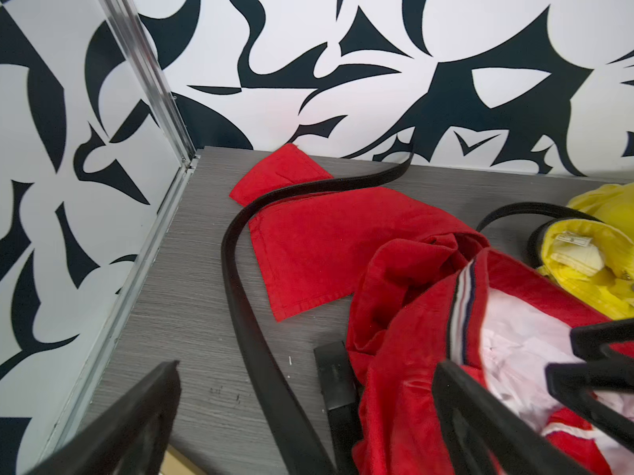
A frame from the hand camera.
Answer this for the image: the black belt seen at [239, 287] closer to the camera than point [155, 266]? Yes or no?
Yes

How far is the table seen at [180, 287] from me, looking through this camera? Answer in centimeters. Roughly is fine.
40 centimeters

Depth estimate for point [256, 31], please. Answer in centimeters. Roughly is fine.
40 centimeters

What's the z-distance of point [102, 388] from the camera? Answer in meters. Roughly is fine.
0.32 meters

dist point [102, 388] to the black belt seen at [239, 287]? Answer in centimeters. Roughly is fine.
20 centimeters

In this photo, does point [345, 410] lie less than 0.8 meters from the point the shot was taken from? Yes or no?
Yes

